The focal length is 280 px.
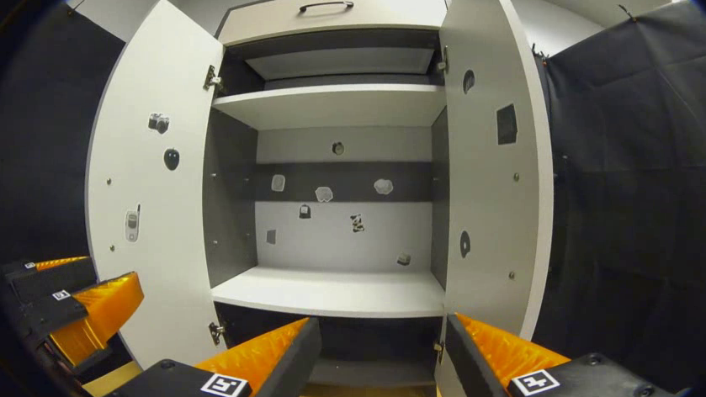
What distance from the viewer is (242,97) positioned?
18.71 inches

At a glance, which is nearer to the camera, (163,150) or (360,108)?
(163,150)

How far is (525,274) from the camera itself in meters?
0.180

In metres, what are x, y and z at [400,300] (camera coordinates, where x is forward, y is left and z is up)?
(0.478, -0.087, -0.223)

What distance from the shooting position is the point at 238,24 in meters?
0.436

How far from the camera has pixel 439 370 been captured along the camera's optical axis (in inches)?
15.19

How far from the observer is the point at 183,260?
397 mm

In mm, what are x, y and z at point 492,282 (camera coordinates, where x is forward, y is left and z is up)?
(241, -144, -100)

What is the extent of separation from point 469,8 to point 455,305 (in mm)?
491

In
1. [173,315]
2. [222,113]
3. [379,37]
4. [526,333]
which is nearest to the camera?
[526,333]

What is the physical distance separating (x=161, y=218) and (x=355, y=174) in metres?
0.500

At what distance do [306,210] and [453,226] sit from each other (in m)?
0.449

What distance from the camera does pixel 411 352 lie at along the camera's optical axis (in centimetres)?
51.6

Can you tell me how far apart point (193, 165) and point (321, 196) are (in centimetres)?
36.9

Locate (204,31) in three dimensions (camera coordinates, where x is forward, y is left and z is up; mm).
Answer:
(362, 297, 359)

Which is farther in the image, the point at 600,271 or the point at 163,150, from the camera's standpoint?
the point at 600,271

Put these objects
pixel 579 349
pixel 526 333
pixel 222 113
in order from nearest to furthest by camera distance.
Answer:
pixel 526 333 < pixel 222 113 < pixel 579 349

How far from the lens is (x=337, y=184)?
0.727 m

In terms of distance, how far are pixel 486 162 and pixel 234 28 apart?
0.586 m

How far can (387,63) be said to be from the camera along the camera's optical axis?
604mm

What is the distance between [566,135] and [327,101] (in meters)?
0.965

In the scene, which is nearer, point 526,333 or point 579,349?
point 526,333

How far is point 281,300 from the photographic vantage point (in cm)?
47.9
